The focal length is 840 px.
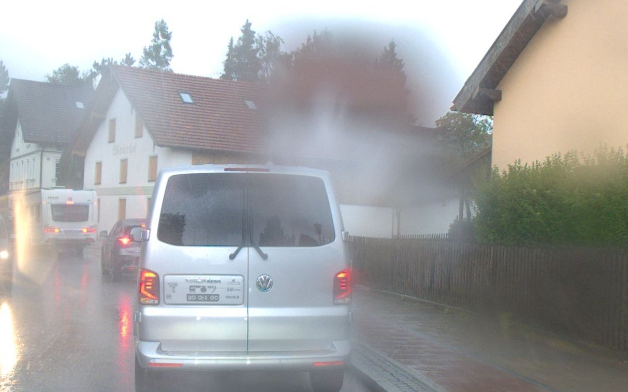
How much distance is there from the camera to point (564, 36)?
1658 centimetres

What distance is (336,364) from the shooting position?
6.62m

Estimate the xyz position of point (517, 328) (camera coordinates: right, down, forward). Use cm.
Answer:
(275, 171, 1148)

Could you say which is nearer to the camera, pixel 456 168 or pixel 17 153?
pixel 456 168

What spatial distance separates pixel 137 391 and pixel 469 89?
42.5 feet

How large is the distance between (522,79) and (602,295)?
28.3 ft

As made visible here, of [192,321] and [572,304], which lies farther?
[572,304]

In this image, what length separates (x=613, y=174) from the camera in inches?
389

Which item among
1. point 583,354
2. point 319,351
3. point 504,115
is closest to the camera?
point 319,351

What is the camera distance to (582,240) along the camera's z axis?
410 inches

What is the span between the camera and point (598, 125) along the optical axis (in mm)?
15720

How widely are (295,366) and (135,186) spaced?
127 feet

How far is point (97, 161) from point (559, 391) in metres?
44.7

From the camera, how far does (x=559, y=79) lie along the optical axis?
16.6m

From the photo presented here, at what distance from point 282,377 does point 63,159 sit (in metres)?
52.6

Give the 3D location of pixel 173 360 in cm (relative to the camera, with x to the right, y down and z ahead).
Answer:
(-109, 122, 640)

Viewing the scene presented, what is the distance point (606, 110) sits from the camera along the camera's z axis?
1558 cm

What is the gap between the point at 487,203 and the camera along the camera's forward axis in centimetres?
1233

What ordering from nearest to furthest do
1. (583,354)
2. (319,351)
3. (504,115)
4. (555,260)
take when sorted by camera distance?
(319,351)
(583,354)
(555,260)
(504,115)

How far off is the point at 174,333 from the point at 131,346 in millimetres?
344

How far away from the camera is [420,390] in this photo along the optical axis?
7.17 meters

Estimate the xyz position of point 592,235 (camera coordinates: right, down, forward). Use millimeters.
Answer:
(3278, 450, 10089)

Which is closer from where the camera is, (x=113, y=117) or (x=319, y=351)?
(x=319, y=351)
